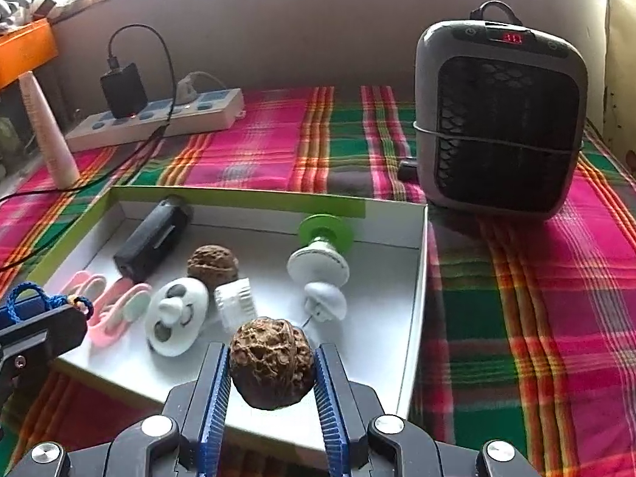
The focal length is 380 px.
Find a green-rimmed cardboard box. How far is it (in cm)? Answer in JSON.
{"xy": [380, 336], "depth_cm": 18.5}
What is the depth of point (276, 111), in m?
0.421
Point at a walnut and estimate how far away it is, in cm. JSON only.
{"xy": [272, 366], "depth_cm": 10.7}
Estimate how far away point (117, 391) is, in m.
0.161
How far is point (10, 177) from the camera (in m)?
0.478
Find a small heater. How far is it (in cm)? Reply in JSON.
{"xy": [501, 91], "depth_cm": 16.9}
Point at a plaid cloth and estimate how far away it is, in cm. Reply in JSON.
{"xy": [576, 339], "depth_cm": 15.4}
